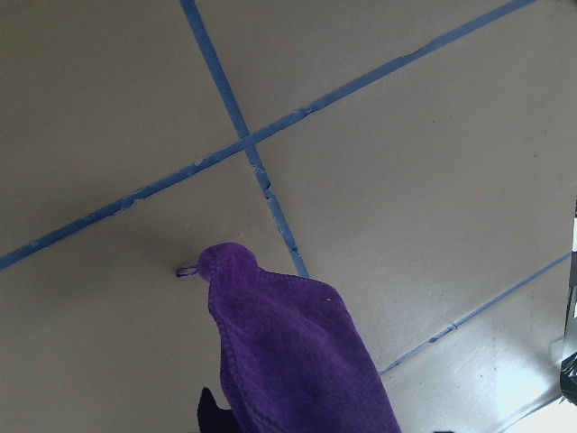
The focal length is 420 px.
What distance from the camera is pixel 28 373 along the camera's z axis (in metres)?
0.370

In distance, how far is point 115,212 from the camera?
33.9 cm

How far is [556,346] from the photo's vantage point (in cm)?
78.1

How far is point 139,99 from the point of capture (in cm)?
31.0

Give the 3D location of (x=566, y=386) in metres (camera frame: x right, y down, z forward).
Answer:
(0.584, 0.353, 0.877)

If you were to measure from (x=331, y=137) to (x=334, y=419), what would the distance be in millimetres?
245

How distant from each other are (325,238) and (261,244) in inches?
2.81

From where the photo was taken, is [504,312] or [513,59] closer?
[513,59]

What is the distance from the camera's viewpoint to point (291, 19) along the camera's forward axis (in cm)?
32.8

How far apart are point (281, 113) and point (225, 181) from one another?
0.250 ft

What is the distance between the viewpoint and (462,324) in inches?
24.28

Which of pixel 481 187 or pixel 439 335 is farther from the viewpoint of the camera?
pixel 439 335

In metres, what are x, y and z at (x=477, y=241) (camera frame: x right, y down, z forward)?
(0.244, 0.029, 0.544)

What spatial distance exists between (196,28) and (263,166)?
0.123 m

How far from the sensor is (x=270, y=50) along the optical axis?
0.332 meters

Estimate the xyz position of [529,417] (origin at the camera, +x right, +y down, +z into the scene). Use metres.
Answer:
(0.506, 0.417, 0.876)

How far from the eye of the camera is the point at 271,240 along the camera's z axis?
413mm

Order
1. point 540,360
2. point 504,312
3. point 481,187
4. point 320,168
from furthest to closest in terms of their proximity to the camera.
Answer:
point 540,360
point 504,312
point 481,187
point 320,168

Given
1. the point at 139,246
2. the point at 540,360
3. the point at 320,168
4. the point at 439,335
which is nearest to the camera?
the point at 139,246

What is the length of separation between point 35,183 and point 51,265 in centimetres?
7.1

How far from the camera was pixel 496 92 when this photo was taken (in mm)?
445

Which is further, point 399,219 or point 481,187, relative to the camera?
point 481,187

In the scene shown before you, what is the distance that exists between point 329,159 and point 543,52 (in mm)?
267
